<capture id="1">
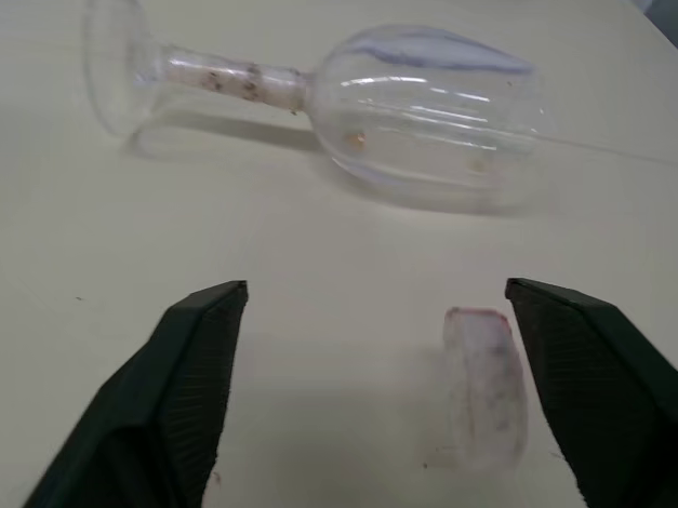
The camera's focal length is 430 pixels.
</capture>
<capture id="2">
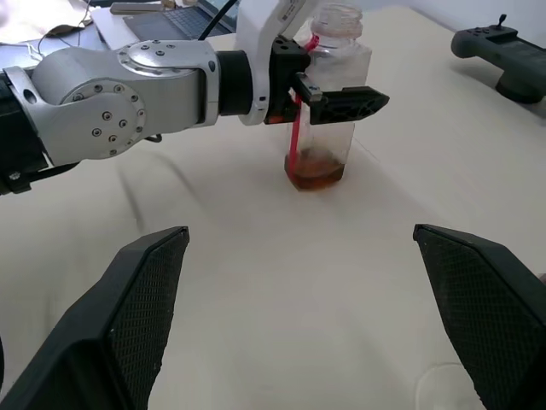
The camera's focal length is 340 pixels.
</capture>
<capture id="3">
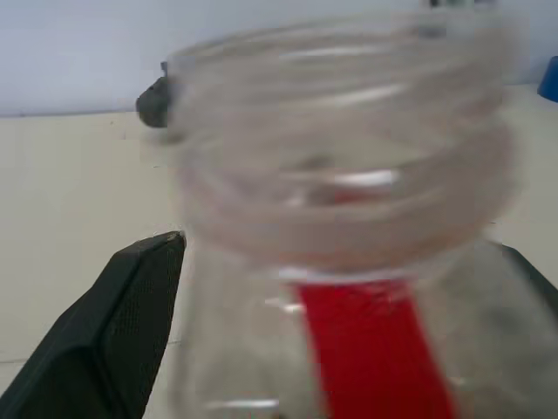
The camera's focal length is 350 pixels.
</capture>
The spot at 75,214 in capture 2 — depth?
32.0 cm.

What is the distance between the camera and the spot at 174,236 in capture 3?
9.7 cm.

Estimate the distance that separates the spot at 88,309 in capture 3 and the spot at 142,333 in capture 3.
1.3 cm.

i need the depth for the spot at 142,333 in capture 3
7.1 cm.

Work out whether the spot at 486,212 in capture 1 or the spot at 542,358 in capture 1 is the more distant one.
The spot at 486,212 in capture 1.

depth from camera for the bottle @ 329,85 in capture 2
28.3 cm.

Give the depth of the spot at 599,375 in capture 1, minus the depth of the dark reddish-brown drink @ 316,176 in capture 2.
-28.4 cm.

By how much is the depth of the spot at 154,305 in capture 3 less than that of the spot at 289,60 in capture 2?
18.0 cm.

